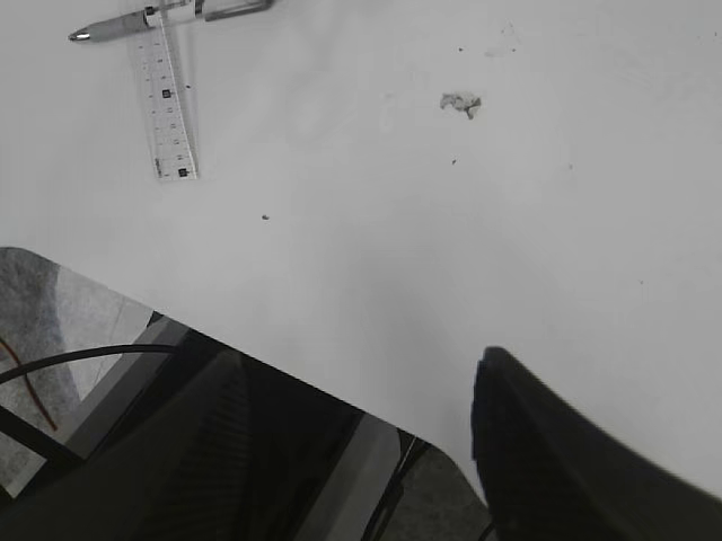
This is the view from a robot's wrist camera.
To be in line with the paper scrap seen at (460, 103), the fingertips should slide 7 cm to the right.
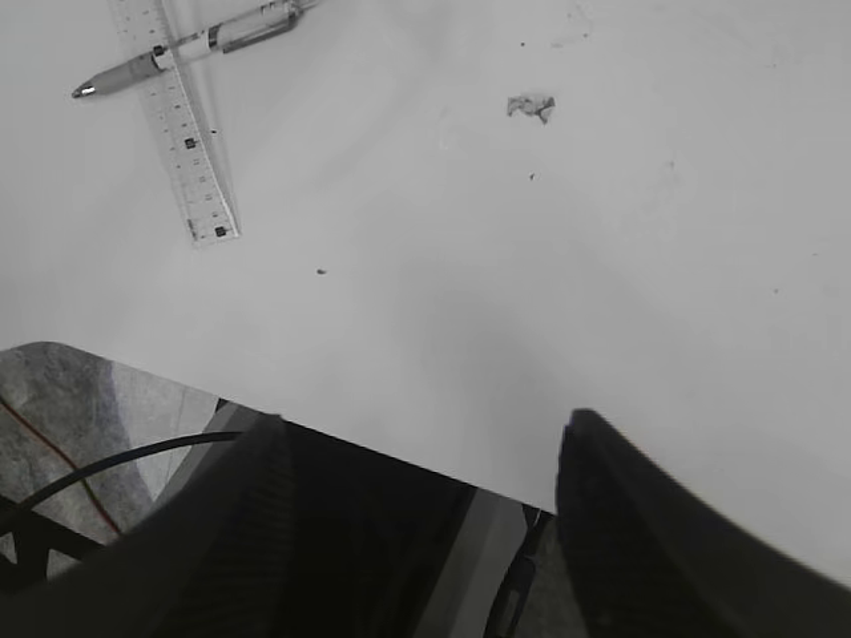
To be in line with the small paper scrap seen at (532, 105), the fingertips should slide 6 cm to the right.
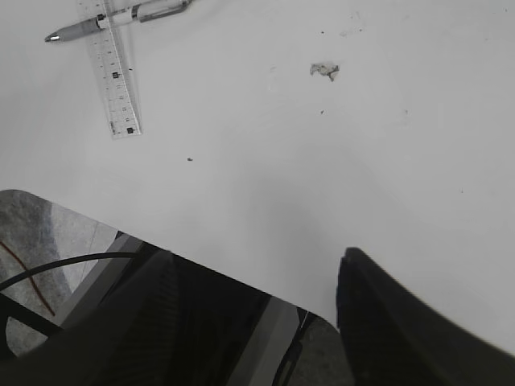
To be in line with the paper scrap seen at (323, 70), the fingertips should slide 6 cm to the right.
